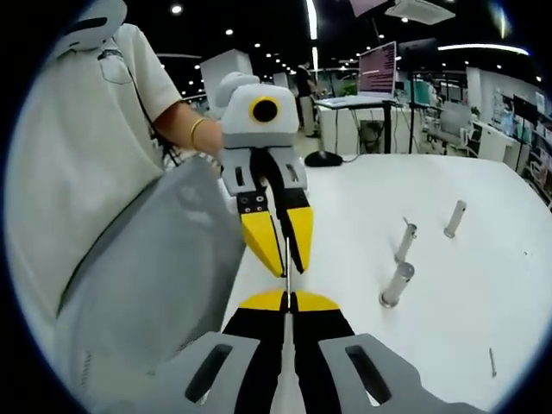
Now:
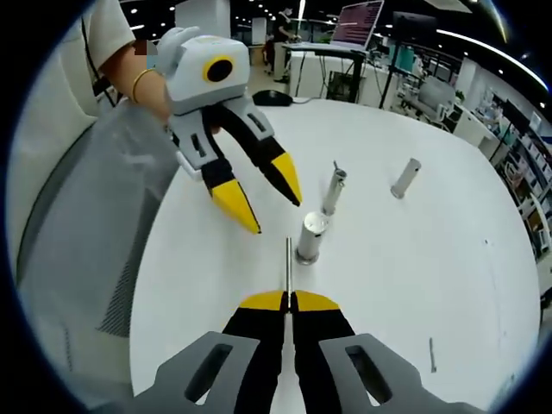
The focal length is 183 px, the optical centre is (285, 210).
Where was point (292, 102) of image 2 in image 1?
[343, 161]
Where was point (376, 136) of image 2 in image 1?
[422, 183]
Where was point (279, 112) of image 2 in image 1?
[331, 172]
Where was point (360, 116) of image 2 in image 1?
[402, 166]
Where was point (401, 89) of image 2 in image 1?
[424, 123]
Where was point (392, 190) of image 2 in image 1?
[445, 231]
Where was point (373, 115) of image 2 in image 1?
[414, 161]
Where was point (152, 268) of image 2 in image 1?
hidden
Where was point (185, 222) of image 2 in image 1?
[269, 282]
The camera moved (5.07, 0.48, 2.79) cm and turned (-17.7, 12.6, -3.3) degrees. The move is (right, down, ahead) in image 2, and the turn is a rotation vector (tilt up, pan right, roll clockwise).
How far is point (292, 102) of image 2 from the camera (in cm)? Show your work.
In image 1: (343, 161)
Lens distortion: too large to triangulate
Depth by eye ≈ 42.5 cm
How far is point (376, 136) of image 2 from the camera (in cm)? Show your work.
In image 1: (422, 183)
Lens distortion: too large to triangulate
Depth by eye ≈ 34.7 cm
